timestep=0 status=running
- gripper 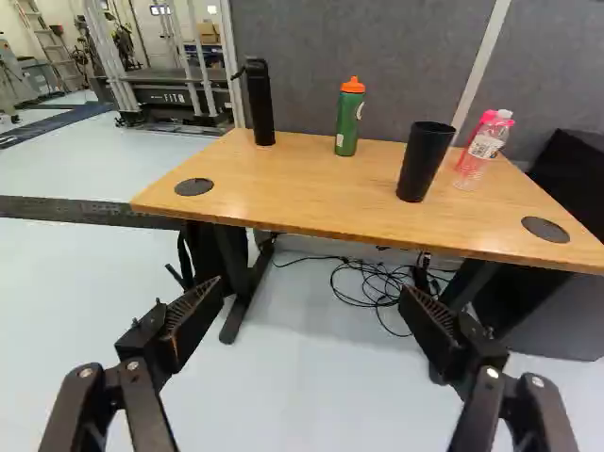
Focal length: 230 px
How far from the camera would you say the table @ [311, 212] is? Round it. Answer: 20 in
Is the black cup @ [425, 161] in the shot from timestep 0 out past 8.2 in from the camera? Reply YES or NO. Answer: YES
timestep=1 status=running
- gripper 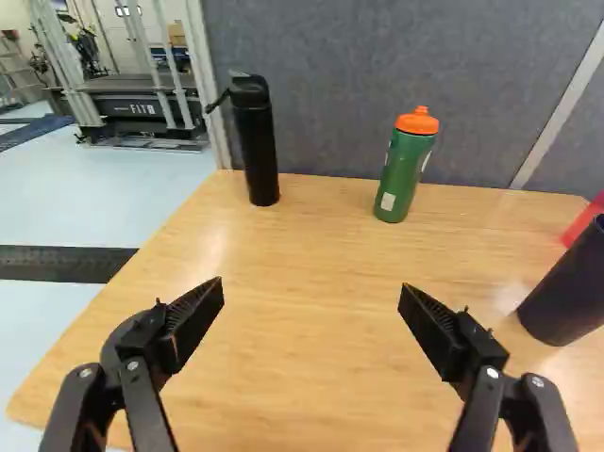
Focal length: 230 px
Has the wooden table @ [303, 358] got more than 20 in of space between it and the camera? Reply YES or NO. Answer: NO
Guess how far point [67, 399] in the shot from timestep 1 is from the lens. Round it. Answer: 3 in
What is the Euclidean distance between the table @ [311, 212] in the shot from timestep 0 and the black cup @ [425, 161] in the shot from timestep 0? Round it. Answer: 10 in
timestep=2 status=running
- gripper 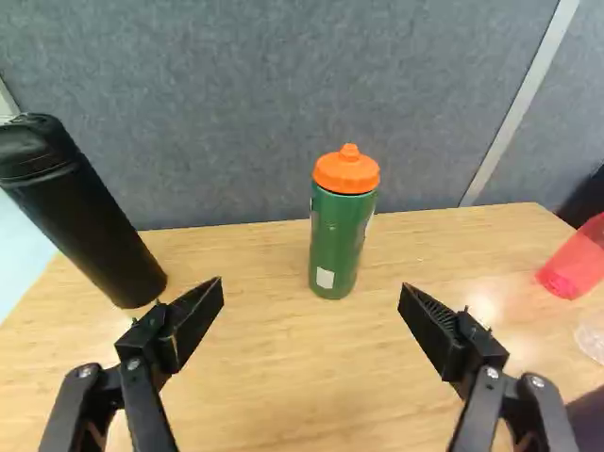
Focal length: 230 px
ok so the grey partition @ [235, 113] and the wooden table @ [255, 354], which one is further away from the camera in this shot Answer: The grey partition
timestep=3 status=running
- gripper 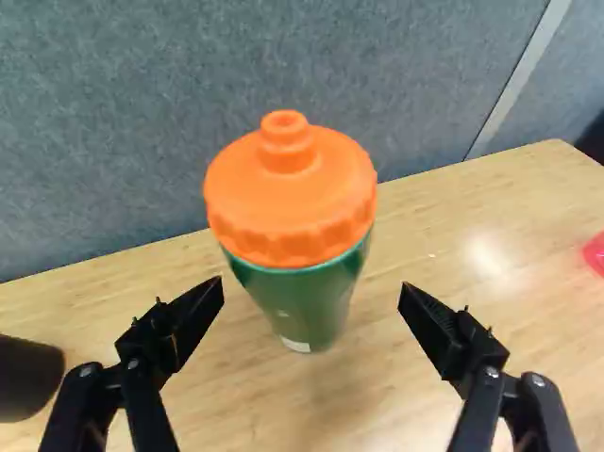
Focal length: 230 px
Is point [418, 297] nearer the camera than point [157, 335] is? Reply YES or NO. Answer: NO
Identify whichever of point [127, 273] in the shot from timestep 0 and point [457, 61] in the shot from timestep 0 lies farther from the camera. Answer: Point [127, 273] in the shot from timestep 0
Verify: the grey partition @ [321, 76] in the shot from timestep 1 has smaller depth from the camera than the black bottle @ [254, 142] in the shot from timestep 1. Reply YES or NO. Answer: NO
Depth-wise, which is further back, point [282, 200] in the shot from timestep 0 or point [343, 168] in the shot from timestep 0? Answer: Point [343, 168] in the shot from timestep 0
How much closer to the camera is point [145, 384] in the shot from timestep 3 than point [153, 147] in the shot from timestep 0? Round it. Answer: 92 in
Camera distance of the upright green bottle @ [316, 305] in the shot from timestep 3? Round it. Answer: 4 in
